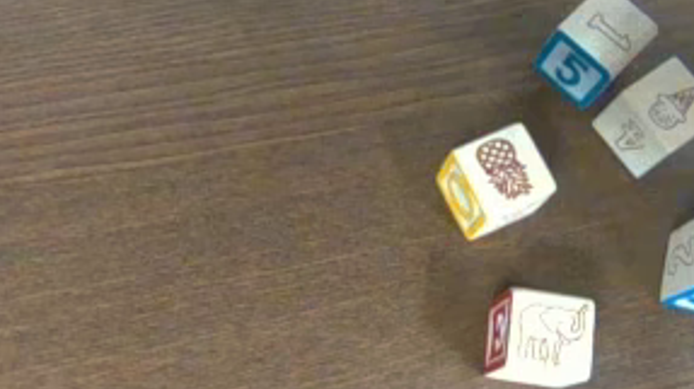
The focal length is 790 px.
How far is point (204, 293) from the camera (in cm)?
30.8
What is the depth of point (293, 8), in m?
0.34
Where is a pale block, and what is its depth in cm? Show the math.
Position in the image: (540, 346)
Edge pixels: (490, 332), (593, 344)
Size in pixels = √((593 − 490)² + (344 − 332)²) = 104 px
Real size ≈ 3.6 cm
Depth = focal length × real size / size in pixels = 790 × 3.6 / 104 = 27.3 cm
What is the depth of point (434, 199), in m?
0.32
